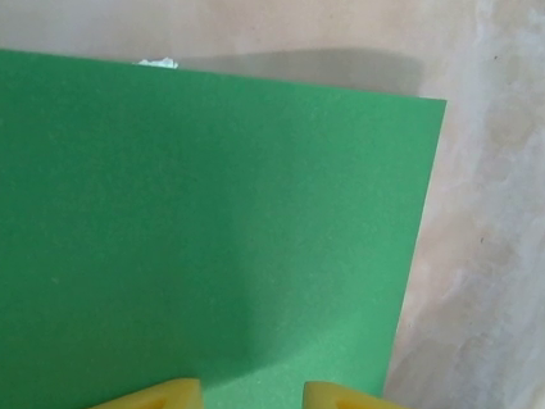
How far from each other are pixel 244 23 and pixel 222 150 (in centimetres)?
2.0

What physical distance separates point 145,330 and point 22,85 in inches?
1.61

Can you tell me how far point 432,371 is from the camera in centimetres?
15.9

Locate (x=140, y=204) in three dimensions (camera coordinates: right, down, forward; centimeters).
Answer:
(-1.9, 0.0, 7.3)

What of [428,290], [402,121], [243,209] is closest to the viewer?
[243,209]

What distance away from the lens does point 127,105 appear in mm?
69

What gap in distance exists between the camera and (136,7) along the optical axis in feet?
0.224

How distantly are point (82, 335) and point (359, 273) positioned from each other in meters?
0.064

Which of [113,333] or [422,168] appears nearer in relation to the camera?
[113,333]

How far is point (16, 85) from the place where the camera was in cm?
5.9

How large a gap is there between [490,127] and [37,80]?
0.124 metres

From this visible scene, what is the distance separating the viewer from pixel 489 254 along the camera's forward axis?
0.166 meters

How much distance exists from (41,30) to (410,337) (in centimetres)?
12.2

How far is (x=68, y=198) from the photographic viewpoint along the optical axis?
0.217 ft

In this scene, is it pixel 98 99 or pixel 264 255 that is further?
pixel 264 255

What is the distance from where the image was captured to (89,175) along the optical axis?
6.7cm

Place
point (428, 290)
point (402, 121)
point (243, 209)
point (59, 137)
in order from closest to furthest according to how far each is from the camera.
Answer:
point (59, 137) → point (243, 209) → point (402, 121) → point (428, 290)

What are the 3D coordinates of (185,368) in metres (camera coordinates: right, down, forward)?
(-0.015, 0.029, 0.087)

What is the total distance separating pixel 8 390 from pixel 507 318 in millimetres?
177

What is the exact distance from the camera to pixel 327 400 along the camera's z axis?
81 mm

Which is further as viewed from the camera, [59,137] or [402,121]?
[402,121]

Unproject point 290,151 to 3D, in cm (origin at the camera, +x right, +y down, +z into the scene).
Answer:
(0.3, -0.9, 9.1)

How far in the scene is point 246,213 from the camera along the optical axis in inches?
3.44
